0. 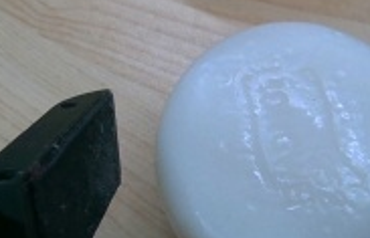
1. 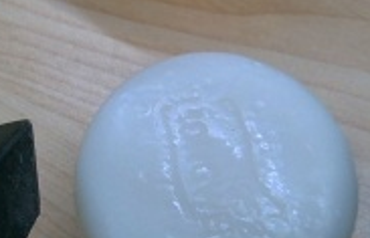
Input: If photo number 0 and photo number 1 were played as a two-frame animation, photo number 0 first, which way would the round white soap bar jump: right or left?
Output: left
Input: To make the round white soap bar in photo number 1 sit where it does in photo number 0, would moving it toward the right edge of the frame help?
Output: yes
